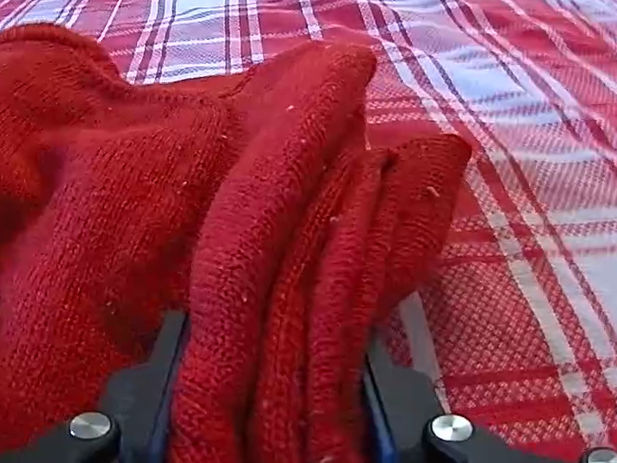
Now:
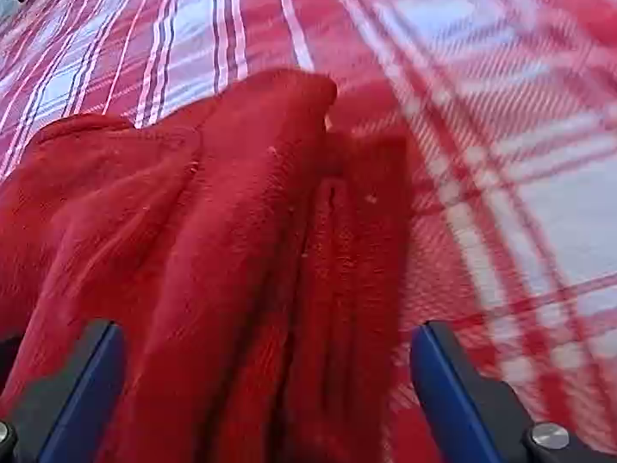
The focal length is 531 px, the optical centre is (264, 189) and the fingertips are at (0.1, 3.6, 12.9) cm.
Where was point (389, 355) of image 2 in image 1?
[458, 392]
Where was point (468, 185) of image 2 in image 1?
[529, 245]
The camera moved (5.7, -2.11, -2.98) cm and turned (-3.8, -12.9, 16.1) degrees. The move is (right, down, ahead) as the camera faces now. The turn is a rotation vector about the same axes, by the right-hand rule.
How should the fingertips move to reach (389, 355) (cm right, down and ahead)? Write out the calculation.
Match in image 1: (458, 392)
Lens distortion: too large to triangulate
Depth by eye ≈ 14.1 cm
Right of the camera ≈ 3.5 cm
Down from the camera ≈ 4.7 cm
Offset = (right, down, depth) - fingertips = (3.5, 4.7, 14.1) - (0.1, 3.6, 12.9) = (3.4, 1.1, 1.2) cm
Between the fingers? maybe
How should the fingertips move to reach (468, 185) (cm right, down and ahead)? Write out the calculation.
Match in image 1: (529, 245)
Lens distortion: too large to triangulate
Depth by eye ≈ 17.2 cm
Right of the camera ≈ 6.9 cm
Down from the camera ≈ -0.1 cm
Offset = (right, down, depth) - fingertips = (6.9, -0.1, 17.2) - (0.1, 3.6, 12.9) = (6.8, -3.7, 4.3) cm
Between the fingers? no
